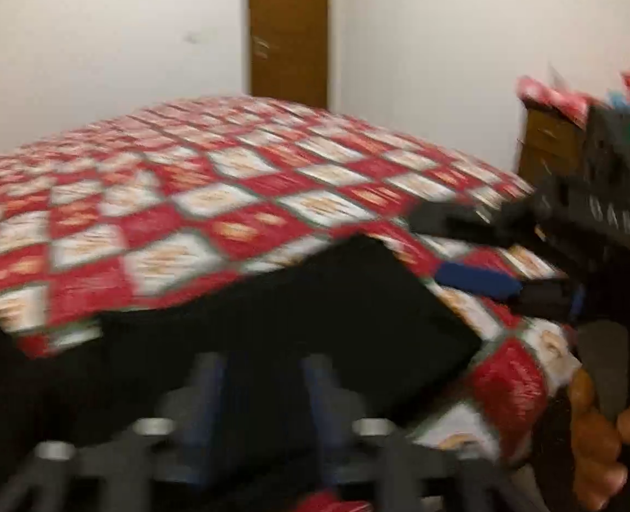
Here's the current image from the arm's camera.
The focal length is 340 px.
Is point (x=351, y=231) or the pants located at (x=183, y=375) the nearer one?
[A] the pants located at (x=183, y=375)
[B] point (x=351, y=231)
[A]
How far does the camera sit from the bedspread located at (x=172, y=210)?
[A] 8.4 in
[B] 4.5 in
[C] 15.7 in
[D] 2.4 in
[C]
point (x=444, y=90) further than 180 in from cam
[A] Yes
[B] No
[B]
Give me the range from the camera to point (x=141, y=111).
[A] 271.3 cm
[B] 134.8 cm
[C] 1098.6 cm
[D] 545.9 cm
[B]
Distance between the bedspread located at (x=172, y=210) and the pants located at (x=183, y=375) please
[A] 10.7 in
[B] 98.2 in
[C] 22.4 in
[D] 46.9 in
[A]
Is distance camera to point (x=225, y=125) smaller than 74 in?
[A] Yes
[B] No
[A]
